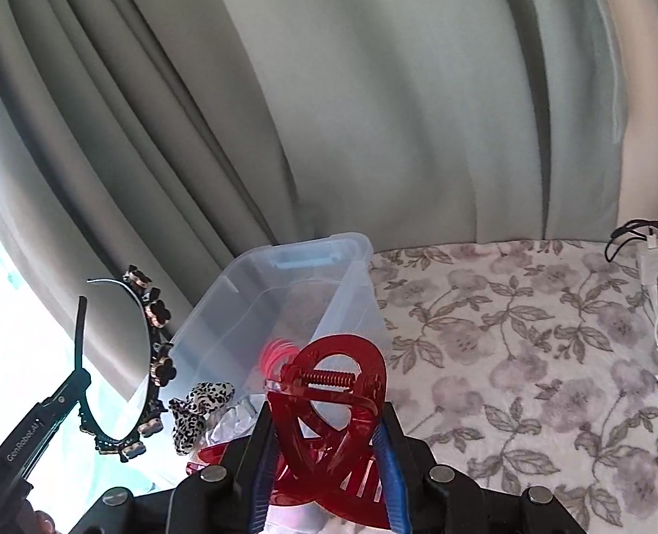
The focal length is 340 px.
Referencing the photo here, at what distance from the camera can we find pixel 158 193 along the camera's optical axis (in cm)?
44.1

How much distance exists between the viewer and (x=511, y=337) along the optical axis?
354mm

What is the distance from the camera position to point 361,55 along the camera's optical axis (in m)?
0.351

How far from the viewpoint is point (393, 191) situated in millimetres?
487

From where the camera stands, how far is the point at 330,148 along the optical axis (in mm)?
462

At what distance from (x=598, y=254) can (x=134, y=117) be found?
28.49 inches

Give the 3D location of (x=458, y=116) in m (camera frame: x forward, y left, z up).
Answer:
(0.368, -0.160, 0.195)

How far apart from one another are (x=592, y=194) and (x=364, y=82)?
1.122 ft

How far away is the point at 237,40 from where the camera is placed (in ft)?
1.237

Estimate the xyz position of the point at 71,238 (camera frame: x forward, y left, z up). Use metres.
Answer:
(0.295, 0.288, 0.045)

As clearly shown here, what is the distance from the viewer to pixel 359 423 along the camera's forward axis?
94mm

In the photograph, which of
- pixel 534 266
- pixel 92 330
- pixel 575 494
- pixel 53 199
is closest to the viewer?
pixel 575 494

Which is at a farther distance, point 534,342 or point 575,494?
point 534,342

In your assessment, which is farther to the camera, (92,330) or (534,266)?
(534,266)

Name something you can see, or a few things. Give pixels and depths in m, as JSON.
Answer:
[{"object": "grey-green curtain", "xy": [372, 103], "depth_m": 0.393}, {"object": "floral cloth", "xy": [535, 374], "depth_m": 0.301}]

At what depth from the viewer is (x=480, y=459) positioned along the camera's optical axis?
0.258 metres

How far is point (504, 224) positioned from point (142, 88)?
581 millimetres

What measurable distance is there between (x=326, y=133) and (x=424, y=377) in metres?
0.345
